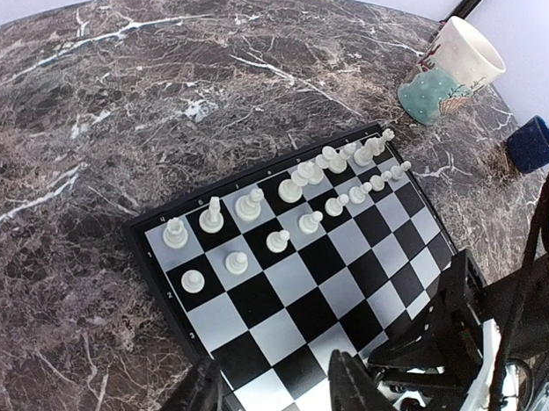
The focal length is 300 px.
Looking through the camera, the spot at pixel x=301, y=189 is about 24.9 cm away.
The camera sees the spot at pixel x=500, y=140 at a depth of 45.8 cm.
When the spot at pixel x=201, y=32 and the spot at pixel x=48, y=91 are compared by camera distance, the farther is the spot at pixel x=201, y=32.
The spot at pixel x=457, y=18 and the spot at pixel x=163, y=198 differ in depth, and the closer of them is the spot at pixel x=163, y=198.
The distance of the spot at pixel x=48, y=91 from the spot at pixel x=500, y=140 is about 70.0 cm.
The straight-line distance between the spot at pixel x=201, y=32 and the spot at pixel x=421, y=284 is 37.1 cm.
